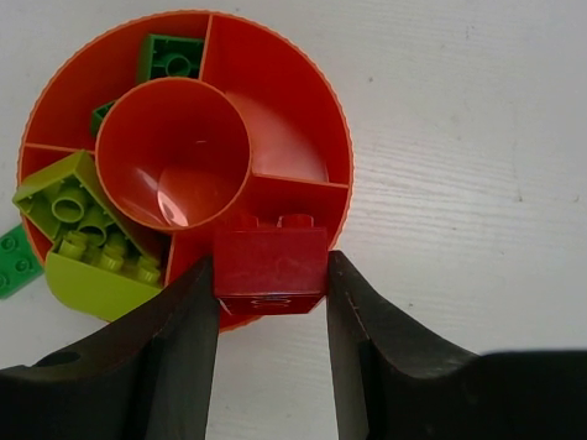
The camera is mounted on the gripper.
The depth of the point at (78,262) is 19 cm.
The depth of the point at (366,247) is 31 cm.
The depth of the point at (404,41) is 32 cm.
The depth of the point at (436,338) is 8 cm.
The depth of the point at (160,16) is 22 cm.
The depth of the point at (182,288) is 11 cm.
